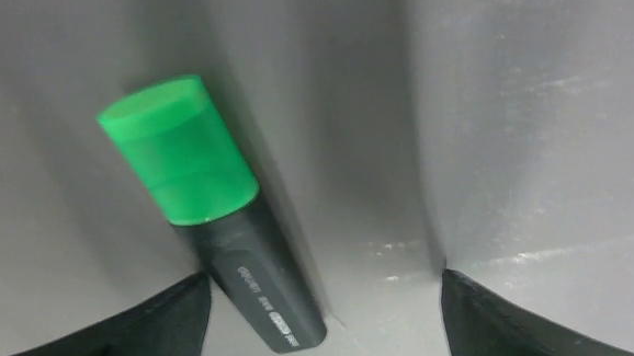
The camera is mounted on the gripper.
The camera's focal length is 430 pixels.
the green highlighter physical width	2.4 cm.
